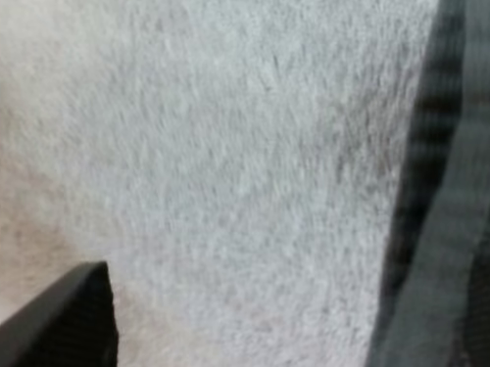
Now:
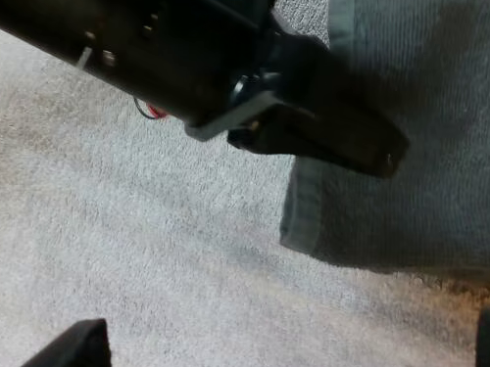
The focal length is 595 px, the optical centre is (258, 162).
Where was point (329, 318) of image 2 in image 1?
out of view
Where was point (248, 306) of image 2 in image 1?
out of view
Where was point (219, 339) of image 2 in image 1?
out of view
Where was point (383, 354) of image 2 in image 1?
out of view
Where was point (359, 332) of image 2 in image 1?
out of view
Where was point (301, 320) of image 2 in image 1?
out of view
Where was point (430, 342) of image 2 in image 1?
out of view
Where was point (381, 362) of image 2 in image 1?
out of view
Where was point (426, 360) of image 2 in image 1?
out of view
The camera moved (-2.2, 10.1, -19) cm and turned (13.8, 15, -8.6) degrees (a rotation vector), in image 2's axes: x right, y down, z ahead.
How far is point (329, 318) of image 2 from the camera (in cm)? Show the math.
In image 1: out of view, so can't triangulate
Depth by eye ≈ 33.9 cm
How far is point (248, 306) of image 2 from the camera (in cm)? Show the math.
In image 1: out of view, so can't triangulate
Depth by eye ≈ 35.8 cm
